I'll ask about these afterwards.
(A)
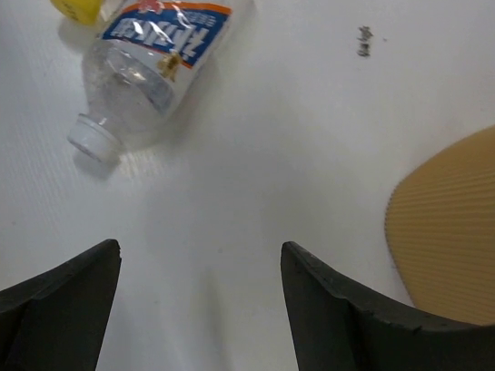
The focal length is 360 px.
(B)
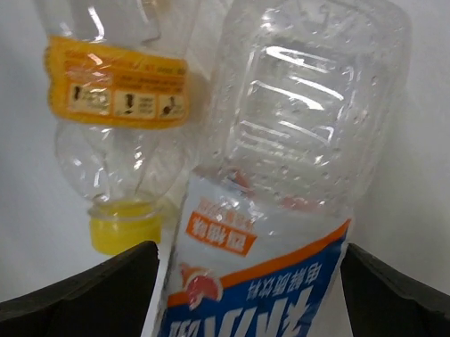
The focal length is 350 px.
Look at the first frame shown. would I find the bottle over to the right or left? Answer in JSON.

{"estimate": "left"}

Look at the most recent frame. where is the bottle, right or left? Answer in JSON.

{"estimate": "right"}

